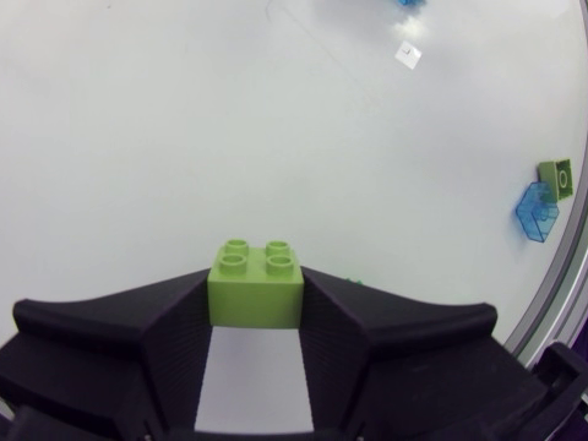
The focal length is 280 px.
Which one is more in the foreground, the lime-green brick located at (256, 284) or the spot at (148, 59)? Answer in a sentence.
Of the lime-green brick located at (256, 284) and the spot at (148, 59), the camera is closer to the lime-green brick located at (256, 284).

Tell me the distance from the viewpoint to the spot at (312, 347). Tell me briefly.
The spot at (312, 347) sits 8 centimeters from the camera.

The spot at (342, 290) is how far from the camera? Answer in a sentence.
The distance from the camera to the spot at (342, 290) is 7 centimeters.

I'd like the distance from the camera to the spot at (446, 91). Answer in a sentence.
The range from the camera to the spot at (446, 91) is 16 centimeters.

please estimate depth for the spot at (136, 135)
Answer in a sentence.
In this image, the depth of the spot at (136, 135) is roughly 16 centimeters.

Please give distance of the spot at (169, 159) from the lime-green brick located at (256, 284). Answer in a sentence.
The 3D distance between the spot at (169, 159) and the lime-green brick located at (256, 284) comes to 11 centimeters.

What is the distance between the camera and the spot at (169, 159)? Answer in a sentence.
Measured from the camera, the spot at (169, 159) is 16 centimeters away.

